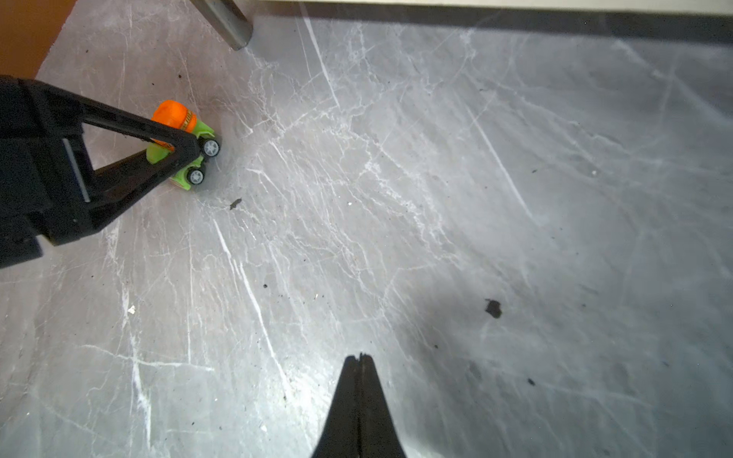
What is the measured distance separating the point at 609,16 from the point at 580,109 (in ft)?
0.159

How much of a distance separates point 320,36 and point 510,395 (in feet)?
0.756

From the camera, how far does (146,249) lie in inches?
7.91

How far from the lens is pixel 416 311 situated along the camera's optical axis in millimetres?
125

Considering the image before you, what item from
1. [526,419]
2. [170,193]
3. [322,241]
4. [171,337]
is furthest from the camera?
[170,193]

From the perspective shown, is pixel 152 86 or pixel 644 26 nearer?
pixel 644 26

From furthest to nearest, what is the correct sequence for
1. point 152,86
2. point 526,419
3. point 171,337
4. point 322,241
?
point 152,86, point 171,337, point 322,241, point 526,419

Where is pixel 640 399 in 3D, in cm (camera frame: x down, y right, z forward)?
(6.0, 10.2, 9.3)

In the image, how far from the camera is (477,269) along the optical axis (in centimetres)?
12.0

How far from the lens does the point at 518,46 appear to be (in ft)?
0.450

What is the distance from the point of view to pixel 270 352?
146mm

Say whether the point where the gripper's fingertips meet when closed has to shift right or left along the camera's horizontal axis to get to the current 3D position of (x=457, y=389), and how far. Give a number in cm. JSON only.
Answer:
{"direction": "right", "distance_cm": 4.4}

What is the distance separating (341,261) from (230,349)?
8.6 centimetres

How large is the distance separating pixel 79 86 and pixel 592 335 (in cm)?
51.1

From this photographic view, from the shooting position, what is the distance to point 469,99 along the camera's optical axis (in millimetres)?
140

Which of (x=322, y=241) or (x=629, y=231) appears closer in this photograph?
(x=629, y=231)

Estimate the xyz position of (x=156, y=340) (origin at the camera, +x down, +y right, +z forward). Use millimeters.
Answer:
(77, -138, 176)

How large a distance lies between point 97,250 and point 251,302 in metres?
0.175

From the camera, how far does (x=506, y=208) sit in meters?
0.122

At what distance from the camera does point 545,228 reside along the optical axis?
0.375 feet

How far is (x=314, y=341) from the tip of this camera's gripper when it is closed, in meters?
0.050

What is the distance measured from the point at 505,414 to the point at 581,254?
70 millimetres

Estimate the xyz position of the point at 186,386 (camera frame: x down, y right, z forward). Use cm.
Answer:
(9.6, -10.6, 16.0)

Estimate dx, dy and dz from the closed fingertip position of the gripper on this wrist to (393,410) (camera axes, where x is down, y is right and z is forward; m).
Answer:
(0.031, 0.017, 0.024)

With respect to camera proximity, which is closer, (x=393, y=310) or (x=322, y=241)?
(x=393, y=310)

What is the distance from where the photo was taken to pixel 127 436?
16.7 centimetres

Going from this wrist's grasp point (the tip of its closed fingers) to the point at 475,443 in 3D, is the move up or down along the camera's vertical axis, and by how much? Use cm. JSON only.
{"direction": "down", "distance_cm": 3.5}
